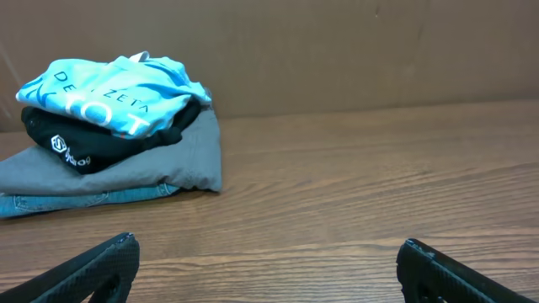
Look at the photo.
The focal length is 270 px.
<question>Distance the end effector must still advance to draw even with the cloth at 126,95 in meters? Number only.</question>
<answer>0.291</answer>
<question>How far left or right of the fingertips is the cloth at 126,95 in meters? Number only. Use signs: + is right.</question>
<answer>-0.194</answer>
